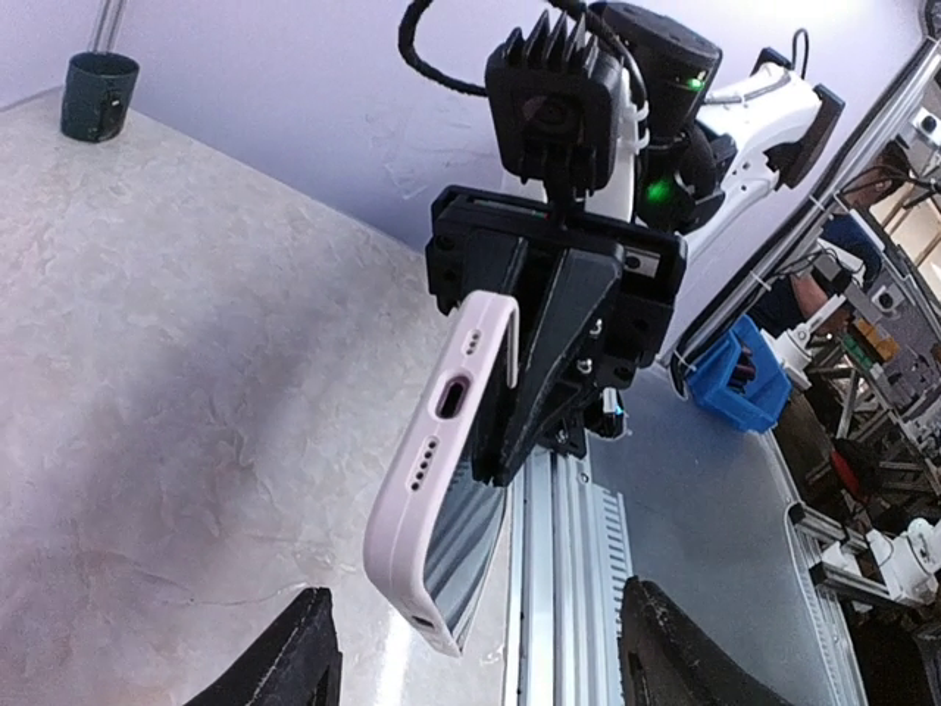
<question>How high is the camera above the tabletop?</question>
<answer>It's 0.292 meters up.</answer>
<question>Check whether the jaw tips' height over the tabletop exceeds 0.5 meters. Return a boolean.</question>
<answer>False</answer>
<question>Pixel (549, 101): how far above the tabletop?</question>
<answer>Its height is 0.280 meters.</answer>
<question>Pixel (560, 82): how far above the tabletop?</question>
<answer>It's 0.287 meters up.</answer>
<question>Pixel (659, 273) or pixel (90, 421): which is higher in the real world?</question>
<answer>It's pixel (659, 273).</answer>
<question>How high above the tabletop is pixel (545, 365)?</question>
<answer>Its height is 0.218 meters.</answer>
